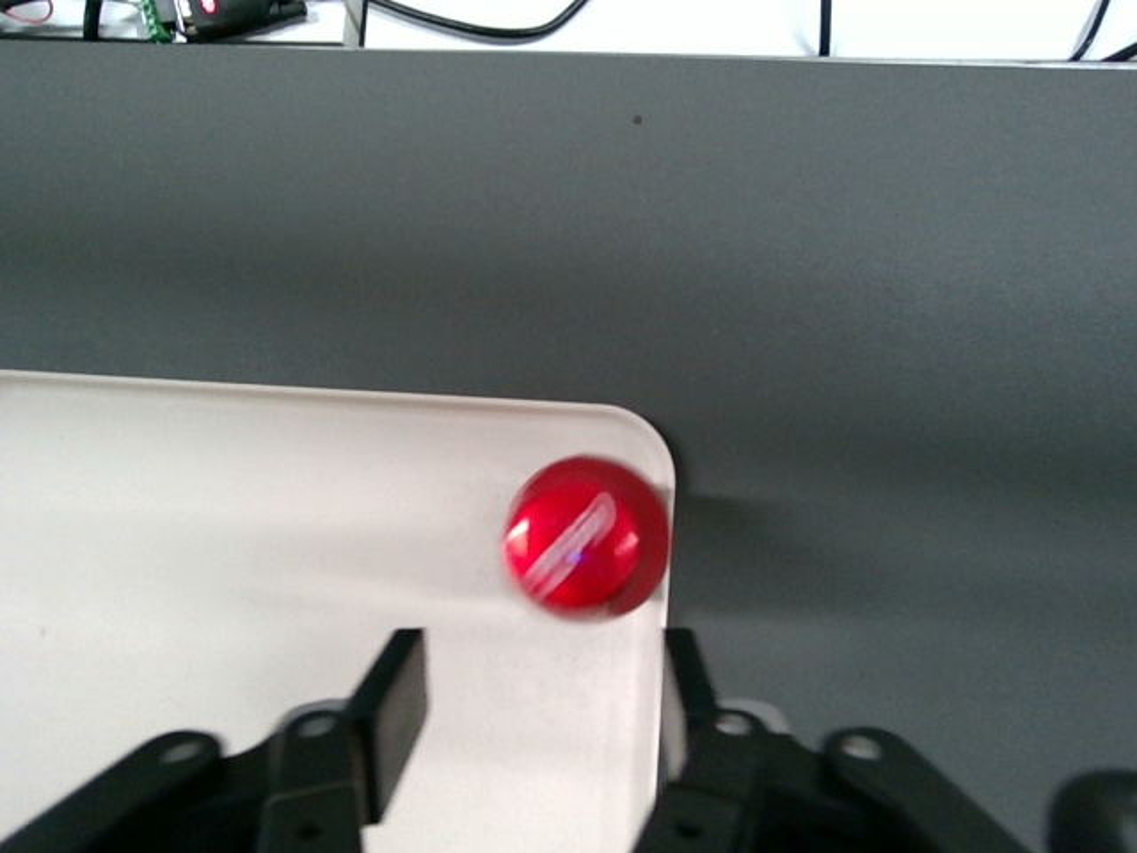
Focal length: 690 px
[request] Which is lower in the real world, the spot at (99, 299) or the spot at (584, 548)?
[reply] The spot at (99, 299) is lower.
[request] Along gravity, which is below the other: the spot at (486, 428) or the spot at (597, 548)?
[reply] It's the spot at (486, 428).
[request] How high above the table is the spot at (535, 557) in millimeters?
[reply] Its height is 93 millimeters.
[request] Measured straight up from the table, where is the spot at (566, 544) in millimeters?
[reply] Its height is 95 millimeters.
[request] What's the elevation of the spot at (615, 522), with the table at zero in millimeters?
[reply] It's 93 millimeters up.
